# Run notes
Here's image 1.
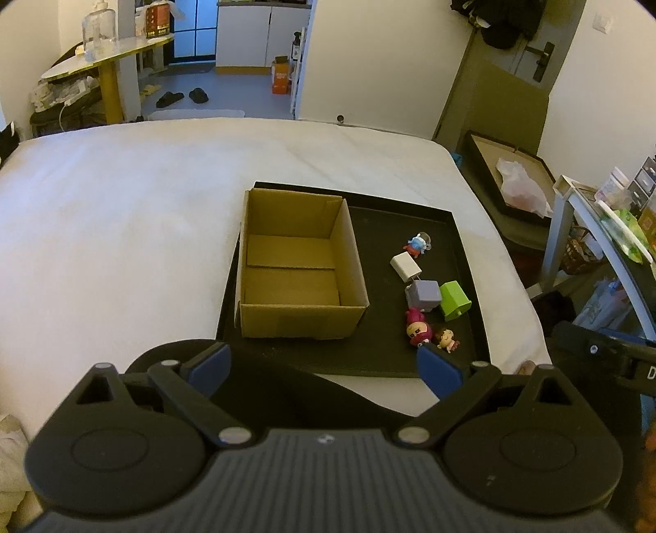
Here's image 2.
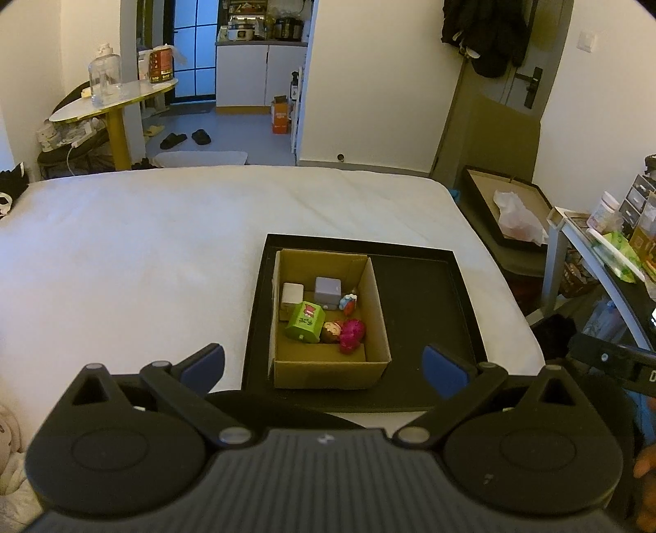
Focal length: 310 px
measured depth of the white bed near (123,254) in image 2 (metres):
0.569
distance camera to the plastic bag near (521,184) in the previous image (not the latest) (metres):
0.724
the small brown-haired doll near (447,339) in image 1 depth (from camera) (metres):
0.427
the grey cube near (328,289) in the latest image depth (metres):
0.509
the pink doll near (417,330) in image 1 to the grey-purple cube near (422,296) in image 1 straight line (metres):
0.056
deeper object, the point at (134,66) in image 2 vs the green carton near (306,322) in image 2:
point at (134,66) in image 2
